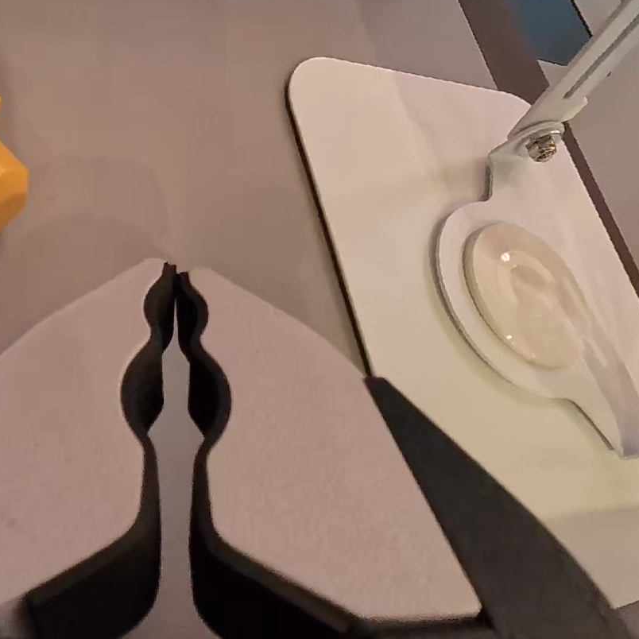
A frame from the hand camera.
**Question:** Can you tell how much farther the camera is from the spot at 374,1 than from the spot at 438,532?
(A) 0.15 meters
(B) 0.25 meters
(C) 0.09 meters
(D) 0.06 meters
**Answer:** (B)

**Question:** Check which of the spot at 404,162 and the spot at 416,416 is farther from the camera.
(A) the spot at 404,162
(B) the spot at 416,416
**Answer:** (A)

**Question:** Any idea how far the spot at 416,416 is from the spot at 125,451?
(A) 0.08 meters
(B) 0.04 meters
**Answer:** (B)

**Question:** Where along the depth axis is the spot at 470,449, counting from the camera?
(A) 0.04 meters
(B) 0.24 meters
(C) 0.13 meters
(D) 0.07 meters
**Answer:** (B)

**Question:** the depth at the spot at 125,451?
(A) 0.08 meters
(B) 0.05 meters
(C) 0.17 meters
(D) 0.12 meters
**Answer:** (A)

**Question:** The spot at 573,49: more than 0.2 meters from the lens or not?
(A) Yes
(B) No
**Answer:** (A)

